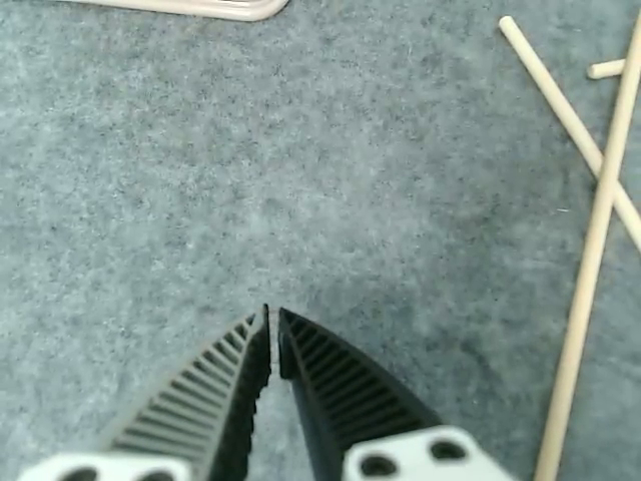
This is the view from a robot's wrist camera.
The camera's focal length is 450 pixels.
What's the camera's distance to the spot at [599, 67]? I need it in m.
0.186 m

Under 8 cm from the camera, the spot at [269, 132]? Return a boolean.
False

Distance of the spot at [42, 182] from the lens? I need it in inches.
7.5 in

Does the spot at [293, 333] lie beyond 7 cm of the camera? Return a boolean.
True

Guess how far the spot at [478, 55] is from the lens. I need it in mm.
194 mm

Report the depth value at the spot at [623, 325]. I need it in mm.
162 mm

